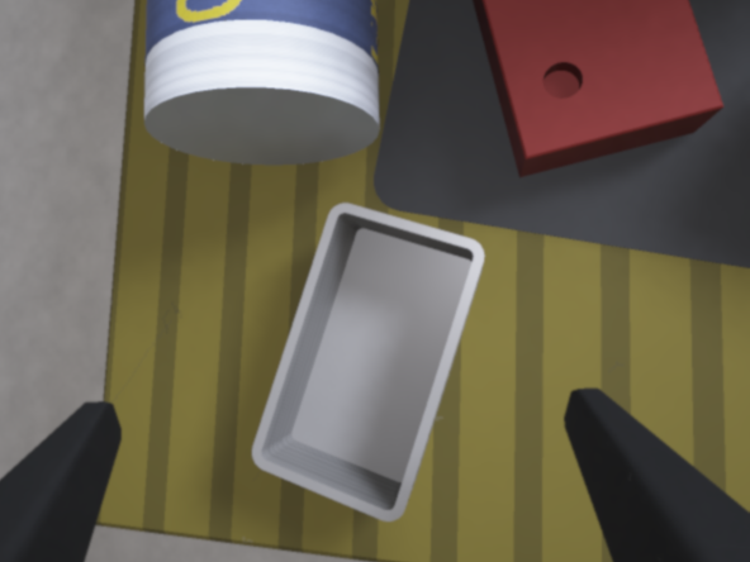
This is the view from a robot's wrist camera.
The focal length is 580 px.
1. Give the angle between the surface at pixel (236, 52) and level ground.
7 degrees
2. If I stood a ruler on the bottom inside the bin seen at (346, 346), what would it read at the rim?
25 mm
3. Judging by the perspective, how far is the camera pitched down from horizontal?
80 degrees
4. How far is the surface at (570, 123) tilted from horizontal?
0 degrees
